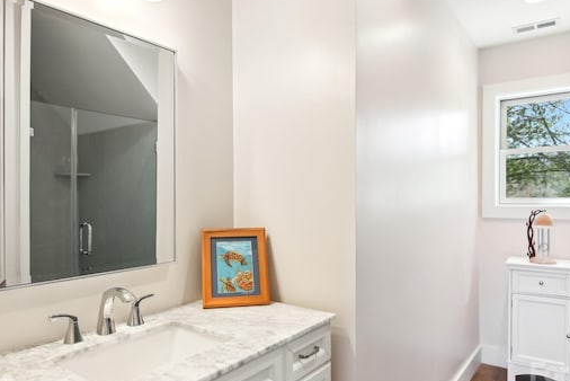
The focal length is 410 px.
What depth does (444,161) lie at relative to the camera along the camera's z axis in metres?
2.49

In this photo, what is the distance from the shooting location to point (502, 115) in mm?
3305

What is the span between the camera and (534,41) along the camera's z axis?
10.1 feet

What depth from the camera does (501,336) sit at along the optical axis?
3206mm

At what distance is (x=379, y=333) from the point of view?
5.66ft

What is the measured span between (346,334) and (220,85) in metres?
1.21

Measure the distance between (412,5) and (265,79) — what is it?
89cm

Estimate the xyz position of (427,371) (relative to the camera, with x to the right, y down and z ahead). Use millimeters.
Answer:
(764, 968, 2202)

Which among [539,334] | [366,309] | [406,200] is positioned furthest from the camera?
[539,334]

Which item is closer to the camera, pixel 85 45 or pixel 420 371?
pixel 85 45

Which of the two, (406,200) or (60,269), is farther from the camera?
(406,200)

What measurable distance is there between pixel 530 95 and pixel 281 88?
2.38 meters

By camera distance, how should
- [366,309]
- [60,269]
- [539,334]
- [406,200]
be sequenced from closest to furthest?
[60,269], [366,309], [406,200], [539,334]

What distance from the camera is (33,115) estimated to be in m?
1.23

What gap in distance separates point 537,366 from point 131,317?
8.82 feet

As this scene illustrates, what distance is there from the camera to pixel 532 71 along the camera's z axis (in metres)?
3.09

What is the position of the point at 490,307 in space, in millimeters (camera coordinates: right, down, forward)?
(1632, 925, 3256)

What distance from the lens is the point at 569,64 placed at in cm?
294

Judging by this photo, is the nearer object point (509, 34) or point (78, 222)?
point (78, 222)

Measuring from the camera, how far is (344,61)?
5.19 feet

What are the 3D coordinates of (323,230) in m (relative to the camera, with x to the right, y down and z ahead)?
(0.16, 0.16, 1.65)

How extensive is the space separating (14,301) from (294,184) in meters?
1.05

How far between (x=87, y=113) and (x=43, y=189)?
30 centimetres
